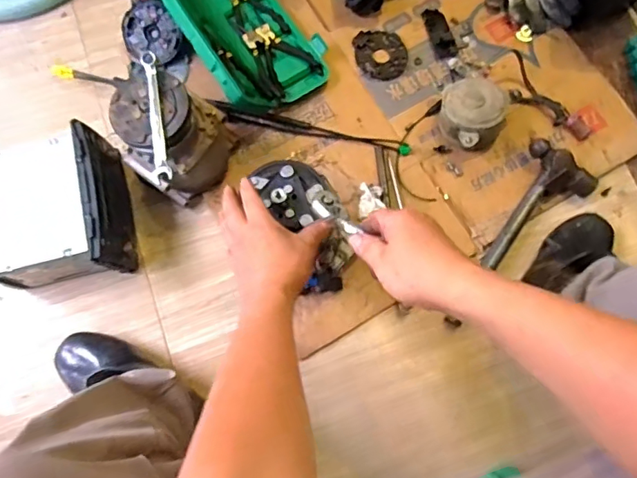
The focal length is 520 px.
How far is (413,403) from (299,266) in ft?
1.204

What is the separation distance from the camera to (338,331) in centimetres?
78.5

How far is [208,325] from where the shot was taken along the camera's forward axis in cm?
79.7

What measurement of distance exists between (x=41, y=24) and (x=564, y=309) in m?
0.984

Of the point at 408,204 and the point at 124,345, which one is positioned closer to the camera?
the point at 124,345

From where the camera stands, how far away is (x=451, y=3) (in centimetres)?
93.1

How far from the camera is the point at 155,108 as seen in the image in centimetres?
66.5

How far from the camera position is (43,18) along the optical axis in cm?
93.5

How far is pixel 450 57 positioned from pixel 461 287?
0.642 metres

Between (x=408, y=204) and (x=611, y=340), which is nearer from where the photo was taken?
(x=611, y=340)

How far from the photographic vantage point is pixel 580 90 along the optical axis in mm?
903

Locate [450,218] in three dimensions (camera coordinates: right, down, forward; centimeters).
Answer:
(21.1, -3.3, 83.4)

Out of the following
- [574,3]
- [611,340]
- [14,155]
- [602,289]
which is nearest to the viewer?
[611,340]

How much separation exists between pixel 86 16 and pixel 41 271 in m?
0.489

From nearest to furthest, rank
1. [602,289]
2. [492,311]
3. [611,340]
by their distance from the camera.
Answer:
[611,340] < [492,311] < [602,289]

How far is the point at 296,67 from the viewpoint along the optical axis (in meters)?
0.880

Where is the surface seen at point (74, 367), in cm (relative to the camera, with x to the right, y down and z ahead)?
(-35.1, 18.5, 74.6)

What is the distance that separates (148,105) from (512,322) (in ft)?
1.708

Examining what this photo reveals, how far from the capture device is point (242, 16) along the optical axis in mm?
906

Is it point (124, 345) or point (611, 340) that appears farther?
point (124, 345)

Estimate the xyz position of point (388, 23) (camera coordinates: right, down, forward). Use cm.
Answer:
(12.4, -37.9, 91.5)

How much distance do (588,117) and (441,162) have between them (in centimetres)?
27.3

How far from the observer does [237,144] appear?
859 mm
